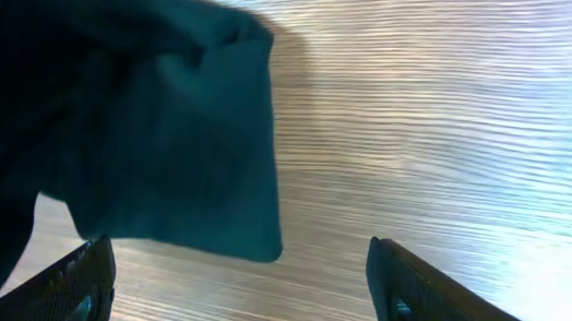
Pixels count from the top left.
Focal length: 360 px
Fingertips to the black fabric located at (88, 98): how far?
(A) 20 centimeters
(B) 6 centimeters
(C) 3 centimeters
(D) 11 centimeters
(A) 20 centimeters
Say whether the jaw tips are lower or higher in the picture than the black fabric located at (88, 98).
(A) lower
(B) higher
(A) lower
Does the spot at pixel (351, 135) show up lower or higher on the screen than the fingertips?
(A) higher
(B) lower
(A) higher
